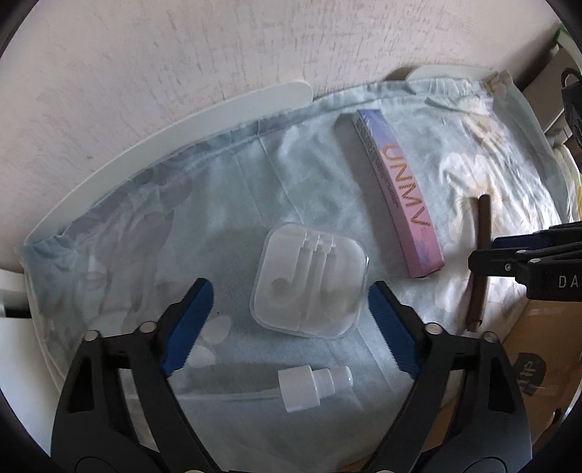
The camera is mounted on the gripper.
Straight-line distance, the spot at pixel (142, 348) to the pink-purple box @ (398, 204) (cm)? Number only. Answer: 15.9
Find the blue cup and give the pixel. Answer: Not in this picture
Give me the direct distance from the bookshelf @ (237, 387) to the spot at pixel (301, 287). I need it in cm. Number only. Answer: No bookshelf visible
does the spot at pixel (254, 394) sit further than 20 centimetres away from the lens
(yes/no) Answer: No
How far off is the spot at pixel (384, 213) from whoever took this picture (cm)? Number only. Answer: 14.5
